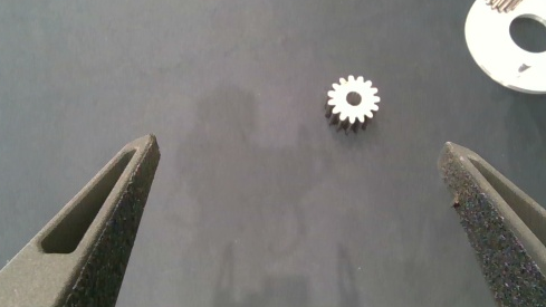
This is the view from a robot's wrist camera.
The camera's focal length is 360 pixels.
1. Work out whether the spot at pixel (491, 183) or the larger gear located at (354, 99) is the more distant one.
The larger gear located at (354, 99).
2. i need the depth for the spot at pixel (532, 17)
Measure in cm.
Approx. 41.5 centimetres.
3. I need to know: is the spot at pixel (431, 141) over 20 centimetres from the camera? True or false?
True.
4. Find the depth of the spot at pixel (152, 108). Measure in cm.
Approx. 38.8 centimetres.
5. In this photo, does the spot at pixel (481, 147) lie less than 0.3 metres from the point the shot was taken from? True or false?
False.
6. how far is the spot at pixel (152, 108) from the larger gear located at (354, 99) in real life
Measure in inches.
Approx. 8.4 inches.
